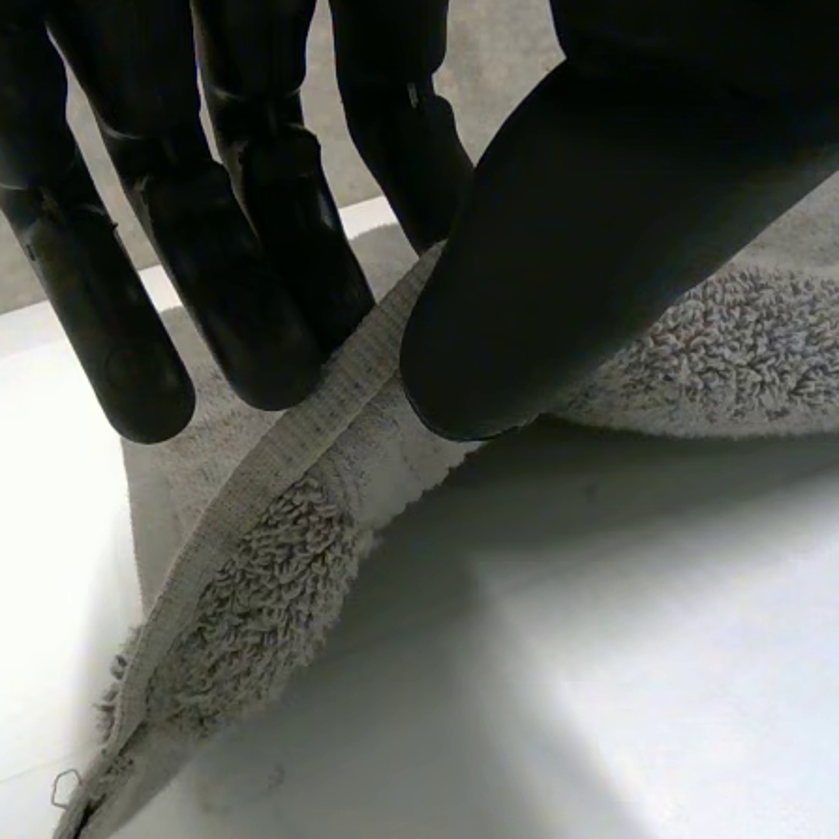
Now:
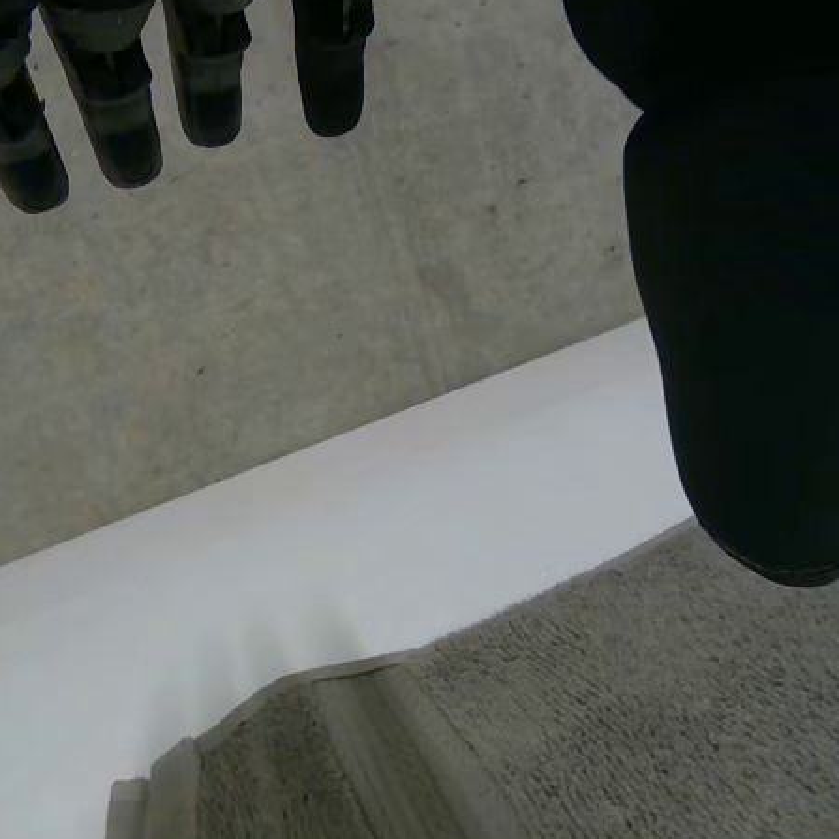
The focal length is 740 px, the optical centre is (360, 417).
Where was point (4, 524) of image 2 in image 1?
out of view
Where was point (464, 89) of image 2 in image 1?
out of view
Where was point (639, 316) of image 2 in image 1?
hidden
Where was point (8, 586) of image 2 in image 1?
out of view
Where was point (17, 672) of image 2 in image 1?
[9, 398]
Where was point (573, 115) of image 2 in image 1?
out of view
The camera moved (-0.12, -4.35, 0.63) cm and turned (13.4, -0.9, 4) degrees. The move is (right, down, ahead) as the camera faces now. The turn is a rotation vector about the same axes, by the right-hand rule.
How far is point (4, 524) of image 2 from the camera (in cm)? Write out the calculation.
Match in image 1: out of view, so can't triangulate
Depth ≈ 63.9 cm
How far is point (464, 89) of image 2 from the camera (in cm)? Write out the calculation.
Match in image 1: out of view, so can't triangulate
Depth ≈ 67.6 cm
